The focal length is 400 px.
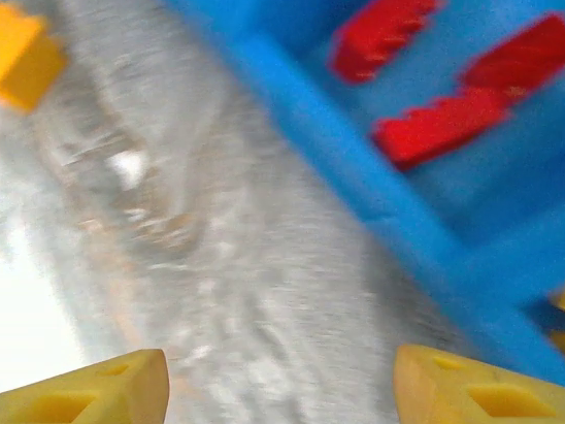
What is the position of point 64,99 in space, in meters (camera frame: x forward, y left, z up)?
(0.223, 0.122, 0.063)

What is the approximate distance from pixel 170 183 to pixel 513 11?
0.771ft

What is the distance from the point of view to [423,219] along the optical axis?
164 millimetres

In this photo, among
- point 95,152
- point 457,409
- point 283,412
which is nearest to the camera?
point 457,409

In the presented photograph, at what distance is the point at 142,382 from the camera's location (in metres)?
0.079

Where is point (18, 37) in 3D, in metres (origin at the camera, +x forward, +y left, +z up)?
(0.195, 0.130, 0.086)

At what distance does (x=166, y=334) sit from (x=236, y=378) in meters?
0.041

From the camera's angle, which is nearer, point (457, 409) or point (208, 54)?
point (457, 409)

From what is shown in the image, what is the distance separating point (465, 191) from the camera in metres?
0.223

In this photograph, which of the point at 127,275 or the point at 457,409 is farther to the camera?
the point at 127,275

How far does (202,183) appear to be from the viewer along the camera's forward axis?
0.218 meters

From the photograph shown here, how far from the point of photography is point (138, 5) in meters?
0.239

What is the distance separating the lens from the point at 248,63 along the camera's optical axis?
6.95 inches

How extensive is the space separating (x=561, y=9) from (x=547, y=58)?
62 millimetres

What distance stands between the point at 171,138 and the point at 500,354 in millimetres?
189

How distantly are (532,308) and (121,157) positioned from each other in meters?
0.231

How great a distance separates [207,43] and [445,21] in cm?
14.6

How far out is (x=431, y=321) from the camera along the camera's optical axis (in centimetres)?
21.0

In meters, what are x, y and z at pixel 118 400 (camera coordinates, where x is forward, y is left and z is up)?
(0.068, 0.028, -0.032)

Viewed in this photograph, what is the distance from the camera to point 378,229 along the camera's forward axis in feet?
0.600

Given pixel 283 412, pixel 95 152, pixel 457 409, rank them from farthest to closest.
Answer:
pixel 95 152 → pixel 283 412 → pixel 457 409

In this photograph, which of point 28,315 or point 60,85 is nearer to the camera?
point 28,315

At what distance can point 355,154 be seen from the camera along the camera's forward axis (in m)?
0.170
